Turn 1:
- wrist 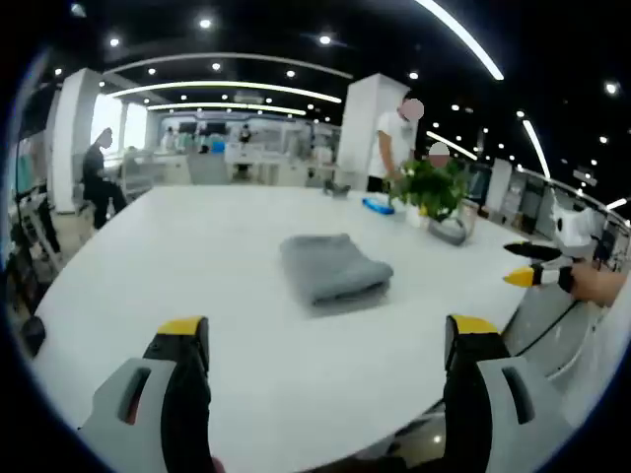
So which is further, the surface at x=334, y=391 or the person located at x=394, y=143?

As for the surface at x=334, y=391 and the person located at x=394, y=143, the farther away is the person located at x=394, y=143.

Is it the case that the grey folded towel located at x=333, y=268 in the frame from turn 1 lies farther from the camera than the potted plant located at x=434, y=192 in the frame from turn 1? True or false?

false

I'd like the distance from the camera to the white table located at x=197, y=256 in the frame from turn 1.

As far as I can tell, the white table located at x=197, y=256 in the frame from turn 1 is 406 mm from the camera.

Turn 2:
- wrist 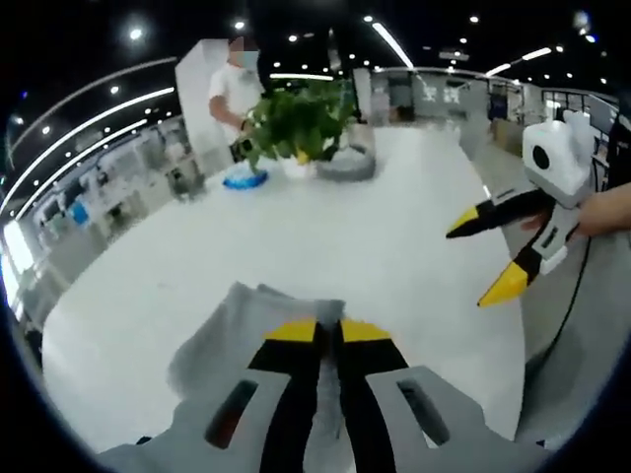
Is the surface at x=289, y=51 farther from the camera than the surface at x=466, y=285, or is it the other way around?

Out of the surface at x=289, y=51 and the surface at x=466, y=285, the one further from the camera is the surface at x=289, y=51.

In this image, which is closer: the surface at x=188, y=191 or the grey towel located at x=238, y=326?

Between the surface at x=188, y=191 and the grey towel located at x=238, y=326, the one that comes first in depth is the grey towel located at x=238, y=326.

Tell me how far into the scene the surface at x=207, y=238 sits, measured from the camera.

Seen from the camera, the surface at x=207, y=238 lies at a depth of 449 mm.

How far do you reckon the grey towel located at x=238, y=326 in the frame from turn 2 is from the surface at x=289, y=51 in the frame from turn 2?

The grey towel located at x=238, y=326 in the frame from turn 2 and the surface at x=289, y=51 in the frame from turn 2 sit about 5705 mm from each other.

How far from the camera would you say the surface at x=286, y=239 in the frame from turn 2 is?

The camera is separated from the surface at x=286, y=239 in the frame from turn 2 by 400 mm.

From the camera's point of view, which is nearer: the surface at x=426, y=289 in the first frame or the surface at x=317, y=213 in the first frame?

Between the surface at x=426, y=289 in the first frame and the surface at x=317, y=213 in the first frame, the one closer to the camera is the surface at x=426, y=289 in the first frame.

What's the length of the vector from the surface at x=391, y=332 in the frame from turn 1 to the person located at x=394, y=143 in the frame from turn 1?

Taking depth into account, the surface at x=391, y=332 in the frame from turn 1 and the person located at x=394, y=143 in the frame from turn 1 are 1746 mm apart.

